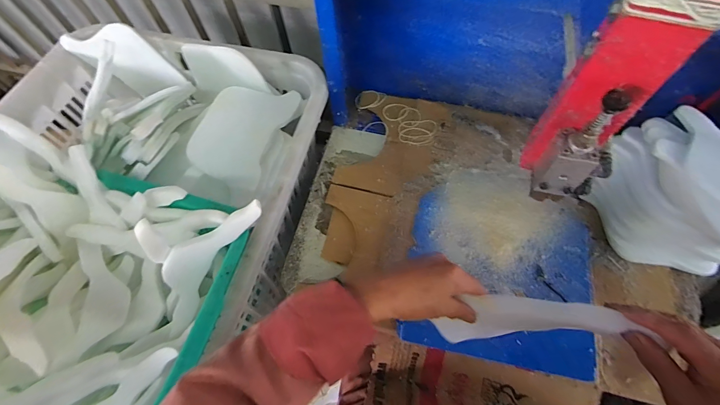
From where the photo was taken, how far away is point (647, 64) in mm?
255

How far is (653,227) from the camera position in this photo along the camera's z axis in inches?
20.01

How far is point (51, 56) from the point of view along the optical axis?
68.0cm

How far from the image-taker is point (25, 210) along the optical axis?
48.0 cm

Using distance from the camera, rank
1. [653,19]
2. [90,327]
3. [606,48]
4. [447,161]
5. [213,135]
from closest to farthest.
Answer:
1. [653,19]
2. [606,48]
3. [90,327]
4. [213,135]
5. [447,161]

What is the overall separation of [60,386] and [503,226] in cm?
66.3

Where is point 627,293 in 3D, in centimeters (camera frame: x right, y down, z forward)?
(43.7, 14.8, 56.2)

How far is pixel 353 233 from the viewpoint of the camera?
2.052ft

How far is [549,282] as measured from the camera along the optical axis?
0.57 metres

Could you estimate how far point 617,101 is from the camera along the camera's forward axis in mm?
263

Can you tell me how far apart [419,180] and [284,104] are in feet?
0.98

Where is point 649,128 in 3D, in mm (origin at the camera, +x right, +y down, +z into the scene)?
(411, -105, 489)

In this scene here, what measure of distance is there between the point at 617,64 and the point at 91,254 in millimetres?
662

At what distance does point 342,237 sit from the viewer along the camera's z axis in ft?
2.05

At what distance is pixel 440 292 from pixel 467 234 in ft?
0.88

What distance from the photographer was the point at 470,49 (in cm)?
62.2

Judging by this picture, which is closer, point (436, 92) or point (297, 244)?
point (297, 244)

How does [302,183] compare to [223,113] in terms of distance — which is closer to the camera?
[223,113]

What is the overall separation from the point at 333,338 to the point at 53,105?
784 millimetres

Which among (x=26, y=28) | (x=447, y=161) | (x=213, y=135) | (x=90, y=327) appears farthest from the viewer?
(x=26, y=28)

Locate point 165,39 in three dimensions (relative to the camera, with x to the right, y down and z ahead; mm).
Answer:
(-405, -339, 718)

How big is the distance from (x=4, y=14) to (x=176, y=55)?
0.62m

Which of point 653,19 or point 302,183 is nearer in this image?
point 653,19
